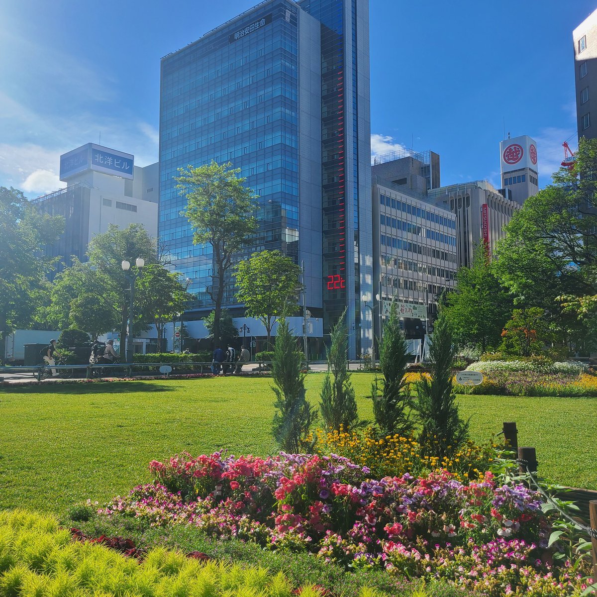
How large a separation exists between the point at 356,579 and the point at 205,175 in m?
38.6

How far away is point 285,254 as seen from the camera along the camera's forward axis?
6962 centimetres

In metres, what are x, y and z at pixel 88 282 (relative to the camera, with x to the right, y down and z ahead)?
(-16.43, -1.26, 40.31)

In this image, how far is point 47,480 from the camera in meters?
6.67

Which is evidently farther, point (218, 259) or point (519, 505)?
point (218, 259)

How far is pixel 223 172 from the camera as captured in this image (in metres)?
41.1

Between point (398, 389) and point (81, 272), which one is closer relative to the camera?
point (398, 389)

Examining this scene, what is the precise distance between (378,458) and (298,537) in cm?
164

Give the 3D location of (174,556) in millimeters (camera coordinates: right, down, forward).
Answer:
(-921, 1914, 3828)

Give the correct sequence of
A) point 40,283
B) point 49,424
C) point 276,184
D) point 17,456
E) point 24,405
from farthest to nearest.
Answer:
point 276,184
point 40,283
point 24,405
point 49,424
point 17,456

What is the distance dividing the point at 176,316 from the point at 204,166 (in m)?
26.3

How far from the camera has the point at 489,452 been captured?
594 cm

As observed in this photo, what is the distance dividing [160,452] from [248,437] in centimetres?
198

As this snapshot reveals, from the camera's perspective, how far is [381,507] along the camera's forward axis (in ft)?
15.6

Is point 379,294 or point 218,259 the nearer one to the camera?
point 218,259

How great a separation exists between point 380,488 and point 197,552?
173 centimetres

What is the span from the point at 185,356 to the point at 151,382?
9955 millimetres

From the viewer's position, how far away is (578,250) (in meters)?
35.1

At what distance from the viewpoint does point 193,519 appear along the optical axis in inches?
202

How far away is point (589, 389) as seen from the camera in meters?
19.6

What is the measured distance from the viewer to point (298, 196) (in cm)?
7162

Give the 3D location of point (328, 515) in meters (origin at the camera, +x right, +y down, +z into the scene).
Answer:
(0.27, 1.97, 4.69)

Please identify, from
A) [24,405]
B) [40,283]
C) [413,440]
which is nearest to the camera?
[413,440]
